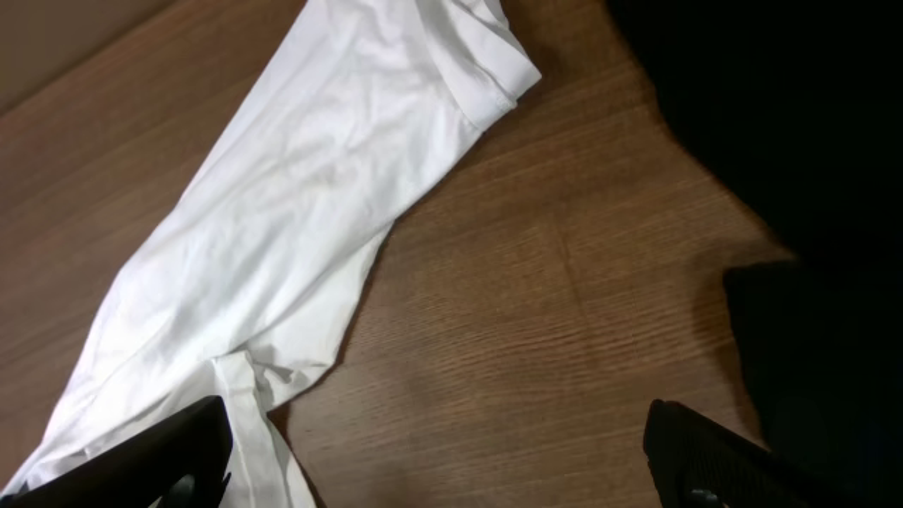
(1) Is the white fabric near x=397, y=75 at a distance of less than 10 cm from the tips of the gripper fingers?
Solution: no
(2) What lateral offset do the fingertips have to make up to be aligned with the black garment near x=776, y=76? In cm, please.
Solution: 17.4 right
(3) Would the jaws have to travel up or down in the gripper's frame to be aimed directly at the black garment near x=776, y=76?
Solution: up
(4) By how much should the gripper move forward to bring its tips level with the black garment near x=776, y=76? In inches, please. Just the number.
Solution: 7.4
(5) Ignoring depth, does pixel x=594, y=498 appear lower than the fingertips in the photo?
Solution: yes
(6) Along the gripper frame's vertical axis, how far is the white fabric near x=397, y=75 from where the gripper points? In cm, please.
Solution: 5.3 up
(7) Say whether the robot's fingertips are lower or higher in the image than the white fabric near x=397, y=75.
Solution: lower
